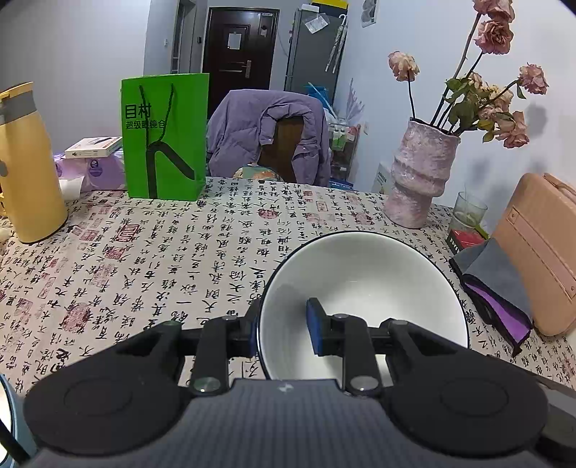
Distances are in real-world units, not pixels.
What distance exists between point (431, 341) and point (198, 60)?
16.177 feet

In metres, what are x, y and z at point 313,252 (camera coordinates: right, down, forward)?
(0.014, 0.007, 0.148)

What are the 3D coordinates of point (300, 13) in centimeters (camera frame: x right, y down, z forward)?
(14.7, -242.9, 214.2)

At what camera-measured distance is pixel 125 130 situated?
1.531ft

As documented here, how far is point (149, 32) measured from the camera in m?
1.83

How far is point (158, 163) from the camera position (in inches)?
20.30

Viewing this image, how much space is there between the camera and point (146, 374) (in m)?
0.06

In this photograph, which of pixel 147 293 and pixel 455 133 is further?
pixel 455 133

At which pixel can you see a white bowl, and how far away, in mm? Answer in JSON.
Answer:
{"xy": [364, 288], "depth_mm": 167}

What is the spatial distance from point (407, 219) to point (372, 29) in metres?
1.96

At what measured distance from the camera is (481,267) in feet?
1.35

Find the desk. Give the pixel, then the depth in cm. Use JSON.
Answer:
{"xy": [180, 252], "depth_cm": 43.1}

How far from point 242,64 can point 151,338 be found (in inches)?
191.82

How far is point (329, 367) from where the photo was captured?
0.460 ft

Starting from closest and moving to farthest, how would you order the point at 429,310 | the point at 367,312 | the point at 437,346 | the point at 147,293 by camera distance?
the point at 437,346 → the point at 429,310 → the point at 367,312 → the point at 147,293

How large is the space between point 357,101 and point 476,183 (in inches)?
62.05

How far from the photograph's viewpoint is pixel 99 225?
17.83 inches

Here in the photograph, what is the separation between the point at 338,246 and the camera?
0.510 feet

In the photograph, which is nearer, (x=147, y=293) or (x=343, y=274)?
(x=343, y=274)
